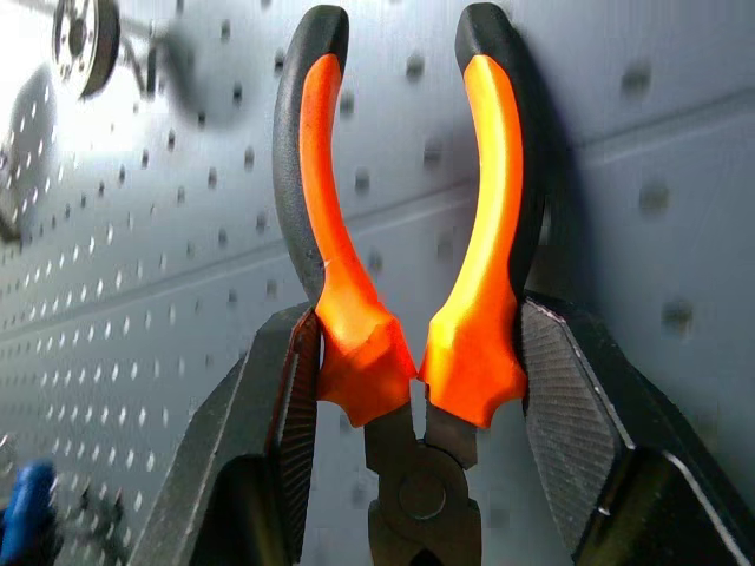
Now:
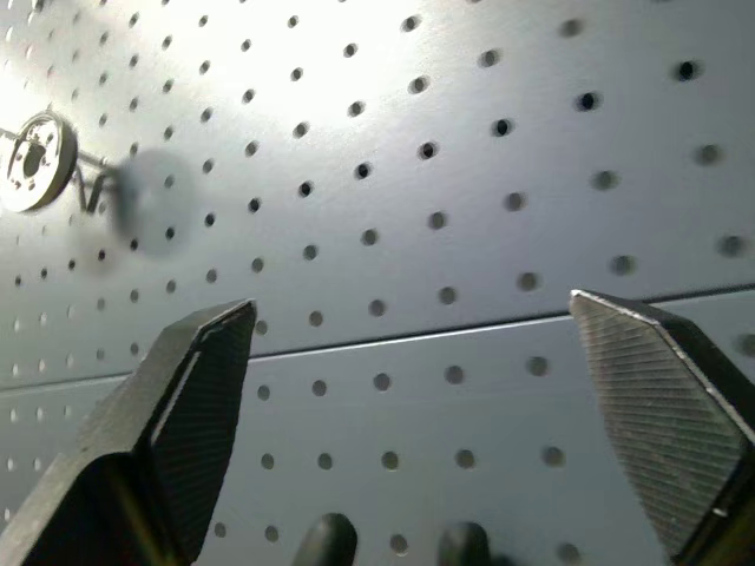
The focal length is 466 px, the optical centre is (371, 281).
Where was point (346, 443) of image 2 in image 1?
hidden
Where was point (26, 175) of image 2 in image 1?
[73, 56]
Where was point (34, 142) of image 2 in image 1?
[73, 14]
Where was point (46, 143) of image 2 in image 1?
[84, 12]
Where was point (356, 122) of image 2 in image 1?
out of view
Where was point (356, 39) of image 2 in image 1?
out of view
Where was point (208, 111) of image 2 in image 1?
out of view
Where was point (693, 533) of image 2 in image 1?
on the gripper
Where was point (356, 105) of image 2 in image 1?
out of view
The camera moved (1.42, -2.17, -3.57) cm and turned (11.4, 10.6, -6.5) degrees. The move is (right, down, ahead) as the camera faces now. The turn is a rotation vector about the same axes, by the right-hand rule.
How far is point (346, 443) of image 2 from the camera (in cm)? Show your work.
In image 1: hidden, so can't triangulate
Depth ~ 16.6 cm
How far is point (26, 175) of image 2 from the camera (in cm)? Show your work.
In image 1: (73, 56)
Lens distortion: small
With the camera's turn undone = (73, 56) rotated by (-11.4, -10.6, 6.5) degrees = (-7, 101)
Disparity in y = 101 - 175 = -74 px
Pixels from centre = 101 - 281 = -180 px
Depth = (focal length * move down - pixels from centre * move ahead) / disparity = (466 * (-2.17) - (-180) * (-3.57)) / (-74) = (-1011.22 - 642.6) / (-74) = -1653.82 / (-74) = 22.3 cm
